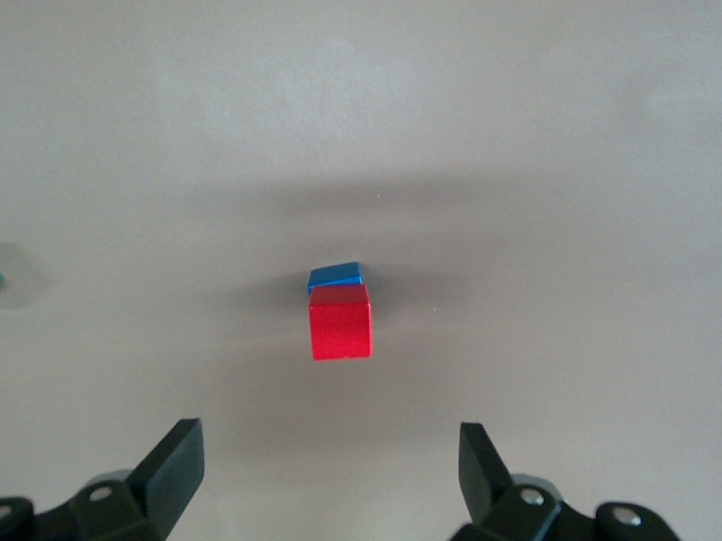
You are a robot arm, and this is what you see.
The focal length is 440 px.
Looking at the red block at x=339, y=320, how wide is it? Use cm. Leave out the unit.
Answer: 4.8
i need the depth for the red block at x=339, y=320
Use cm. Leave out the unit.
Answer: 35.1
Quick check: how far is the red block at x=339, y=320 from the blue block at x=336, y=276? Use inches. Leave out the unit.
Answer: 2.5
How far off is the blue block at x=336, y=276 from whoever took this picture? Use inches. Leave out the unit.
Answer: 15.9
